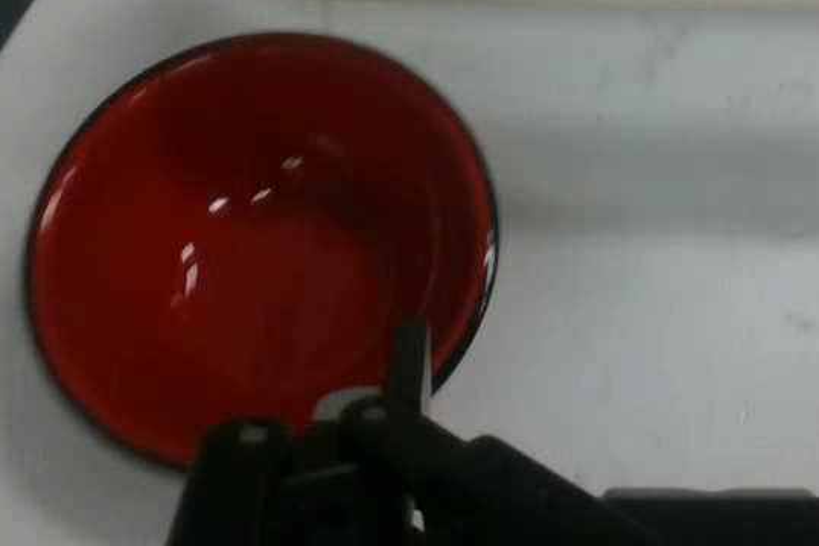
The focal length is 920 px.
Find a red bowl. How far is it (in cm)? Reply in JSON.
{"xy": [262, 251], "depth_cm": 36.1}
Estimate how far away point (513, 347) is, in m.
0.352
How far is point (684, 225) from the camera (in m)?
0.373
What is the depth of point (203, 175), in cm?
35.6
